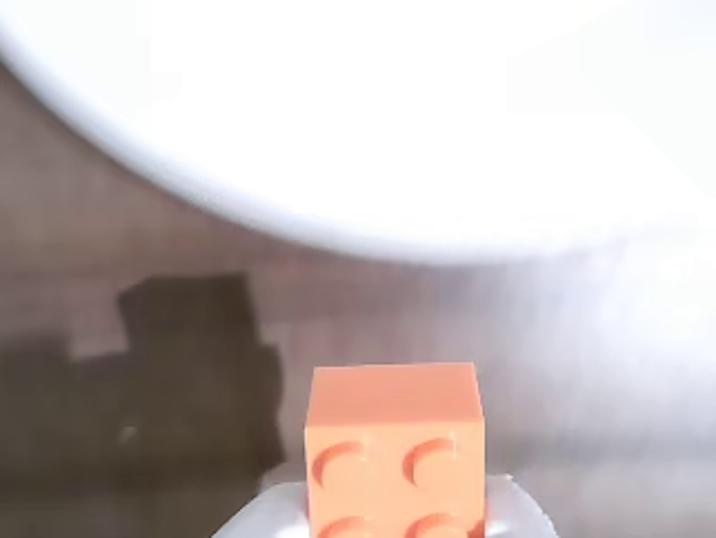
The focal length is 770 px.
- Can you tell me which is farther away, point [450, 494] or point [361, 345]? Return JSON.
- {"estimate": "point [361, 345]"}
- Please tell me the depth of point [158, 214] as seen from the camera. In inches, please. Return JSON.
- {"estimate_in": 5.1}
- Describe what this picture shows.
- An orange toy brick with round studs is at the bottom of the view, between pale gripper fingers. Beyond it, a large white object with a curved edge, like a plate, sits on a brownish surface. A dark shadow falls on the left, and bright light washes out the right side.
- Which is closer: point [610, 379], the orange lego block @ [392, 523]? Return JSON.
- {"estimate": "orange lego block @ [392, 523]"}
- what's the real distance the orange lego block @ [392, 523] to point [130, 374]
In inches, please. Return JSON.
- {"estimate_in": 2.4}
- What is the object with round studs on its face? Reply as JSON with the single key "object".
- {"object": "toy building brick"}
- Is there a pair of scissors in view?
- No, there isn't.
